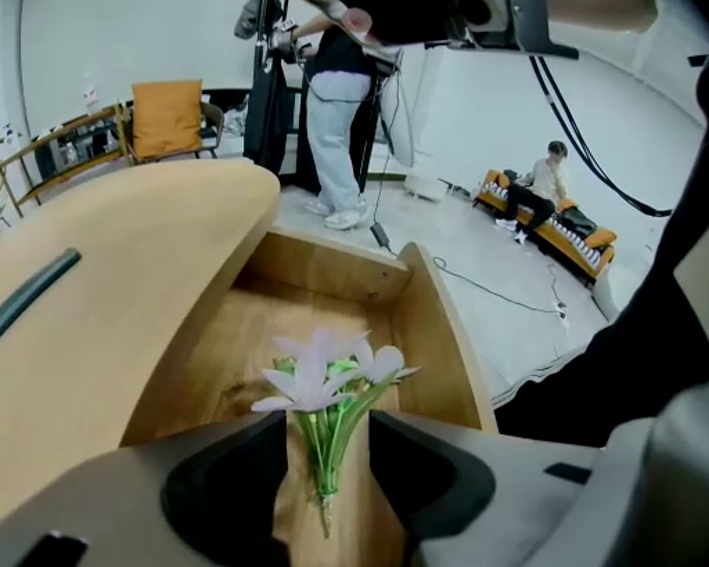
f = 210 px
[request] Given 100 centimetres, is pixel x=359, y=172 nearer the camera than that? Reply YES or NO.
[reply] NO
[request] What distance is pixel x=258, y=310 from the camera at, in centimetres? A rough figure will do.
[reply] roughly 20 centimetres
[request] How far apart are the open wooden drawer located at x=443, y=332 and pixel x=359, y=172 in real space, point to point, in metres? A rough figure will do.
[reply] roughly 1.68 metres
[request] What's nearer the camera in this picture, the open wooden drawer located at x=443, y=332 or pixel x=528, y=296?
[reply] the open wooden drawer located at x=443, y=332
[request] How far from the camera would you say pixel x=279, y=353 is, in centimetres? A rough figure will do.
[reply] roughly 17 centimetres
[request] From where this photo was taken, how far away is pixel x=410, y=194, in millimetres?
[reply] roughly 2211 millimetres
